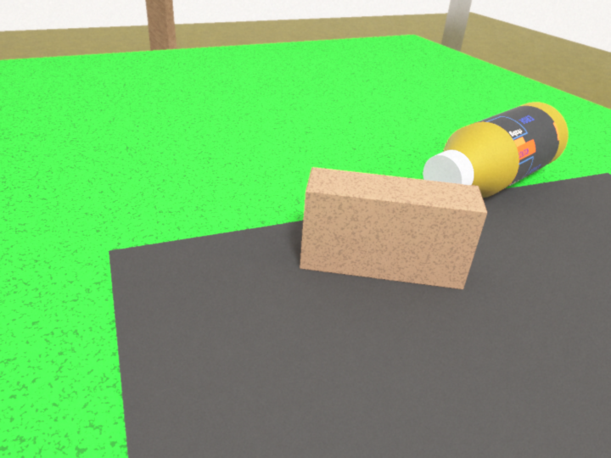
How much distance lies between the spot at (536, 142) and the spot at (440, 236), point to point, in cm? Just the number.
14.8
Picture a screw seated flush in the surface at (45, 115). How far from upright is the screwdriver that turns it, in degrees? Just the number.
0
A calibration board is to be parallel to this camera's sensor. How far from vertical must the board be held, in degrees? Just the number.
34
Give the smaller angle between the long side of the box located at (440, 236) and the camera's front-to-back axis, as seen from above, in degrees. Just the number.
85
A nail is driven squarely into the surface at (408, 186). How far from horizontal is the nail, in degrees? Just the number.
90
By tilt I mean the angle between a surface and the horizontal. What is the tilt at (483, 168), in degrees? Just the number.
69
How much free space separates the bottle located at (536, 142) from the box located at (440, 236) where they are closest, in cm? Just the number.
4.5
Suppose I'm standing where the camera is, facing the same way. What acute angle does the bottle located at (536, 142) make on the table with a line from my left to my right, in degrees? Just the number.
41
